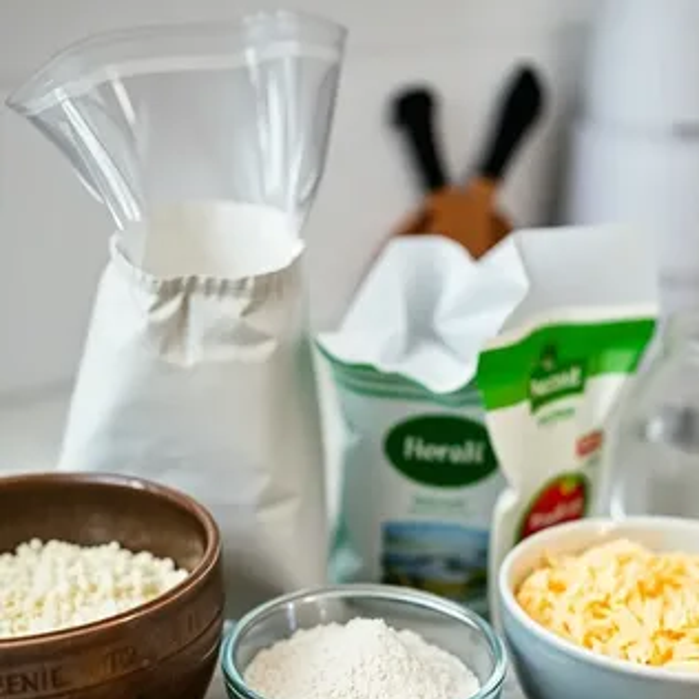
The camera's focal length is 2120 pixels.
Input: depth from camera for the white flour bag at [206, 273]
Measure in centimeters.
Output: 95.8 cm.
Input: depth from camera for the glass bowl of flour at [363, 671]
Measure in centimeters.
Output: 89.6 cm.
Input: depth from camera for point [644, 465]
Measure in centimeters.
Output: 111.9 cm.
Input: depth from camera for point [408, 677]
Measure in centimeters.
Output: 89.9 cm.
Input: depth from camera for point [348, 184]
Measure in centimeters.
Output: 123.0 cm.
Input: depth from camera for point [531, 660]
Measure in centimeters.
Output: 89.9 cm.
